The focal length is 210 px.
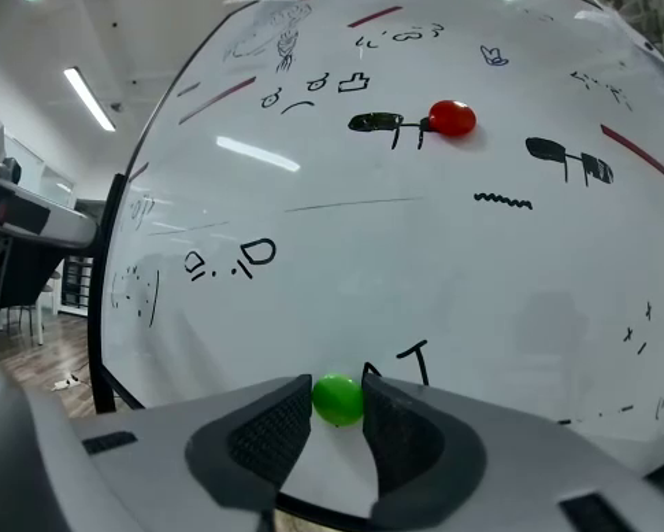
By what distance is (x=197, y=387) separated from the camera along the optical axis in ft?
0.437

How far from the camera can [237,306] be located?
0.131 m

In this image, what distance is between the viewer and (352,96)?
0.439ft

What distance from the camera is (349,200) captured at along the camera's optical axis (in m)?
0.119

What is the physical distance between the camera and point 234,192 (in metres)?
0.150

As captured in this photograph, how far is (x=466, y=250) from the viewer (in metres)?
0.095

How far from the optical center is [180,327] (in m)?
0.147

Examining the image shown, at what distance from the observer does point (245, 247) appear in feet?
0.449

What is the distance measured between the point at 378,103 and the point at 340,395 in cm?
19.0

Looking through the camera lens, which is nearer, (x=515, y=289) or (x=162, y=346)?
(x=515, y=289)

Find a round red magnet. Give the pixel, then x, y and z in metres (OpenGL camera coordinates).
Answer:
(451, 118), at (0.071, 0.090, -0.100)

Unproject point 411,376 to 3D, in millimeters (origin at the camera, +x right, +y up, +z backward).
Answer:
(40, -56, -93)

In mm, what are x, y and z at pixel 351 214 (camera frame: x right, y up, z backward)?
(11, 30, -117)

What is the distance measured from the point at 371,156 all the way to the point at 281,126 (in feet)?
0.278

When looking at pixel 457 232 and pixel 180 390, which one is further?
pixel 180 390

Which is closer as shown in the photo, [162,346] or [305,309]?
[305,309]

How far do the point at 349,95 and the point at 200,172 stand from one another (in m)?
0.150

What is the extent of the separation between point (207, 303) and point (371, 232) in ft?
0.417
